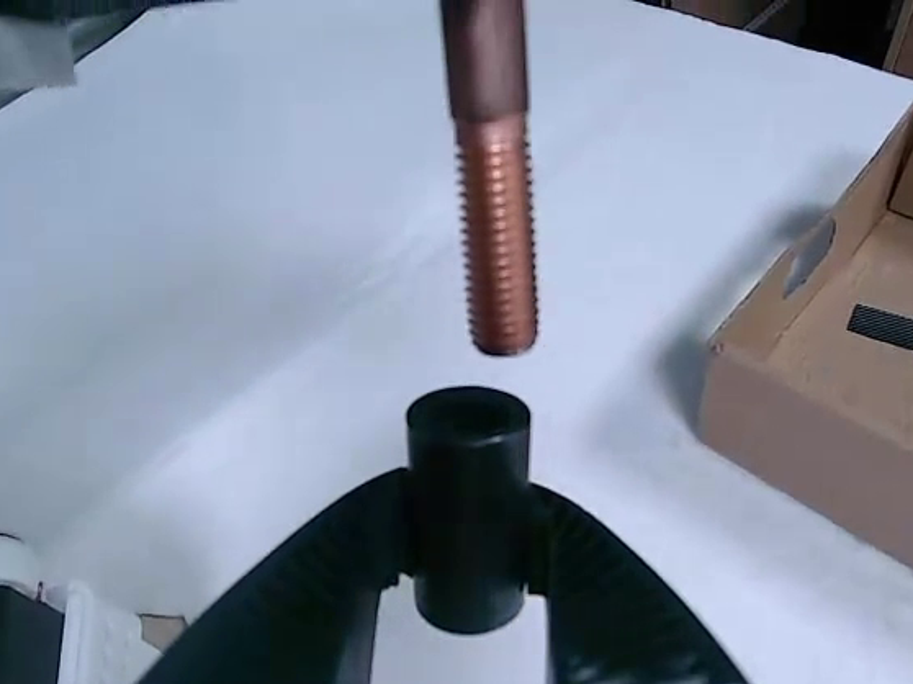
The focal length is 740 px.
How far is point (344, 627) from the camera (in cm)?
9.9
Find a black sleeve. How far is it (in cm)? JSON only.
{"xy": [467, 490], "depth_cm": 12.7}
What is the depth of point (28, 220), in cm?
47.5
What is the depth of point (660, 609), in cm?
10.3
